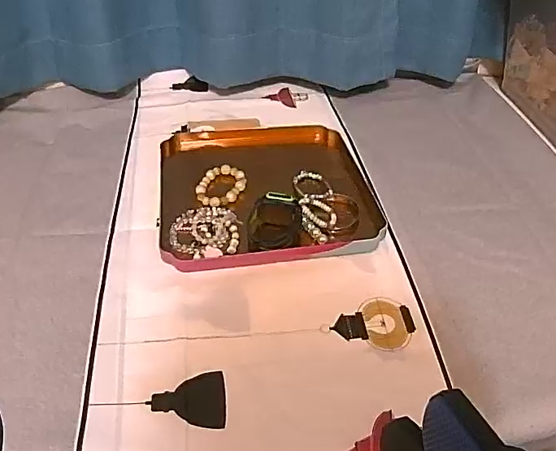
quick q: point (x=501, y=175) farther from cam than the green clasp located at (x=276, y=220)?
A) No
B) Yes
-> B)
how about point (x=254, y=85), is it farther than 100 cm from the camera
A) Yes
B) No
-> B)
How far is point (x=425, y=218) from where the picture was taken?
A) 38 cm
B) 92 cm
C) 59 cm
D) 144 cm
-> C)
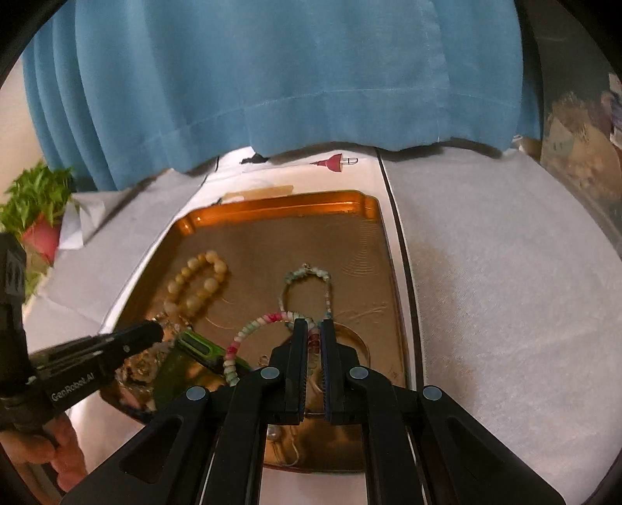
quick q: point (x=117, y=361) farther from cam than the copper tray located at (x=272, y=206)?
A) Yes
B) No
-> B)
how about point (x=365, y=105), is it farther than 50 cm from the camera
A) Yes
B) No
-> B)
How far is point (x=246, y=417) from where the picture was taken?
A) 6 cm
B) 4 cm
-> A)
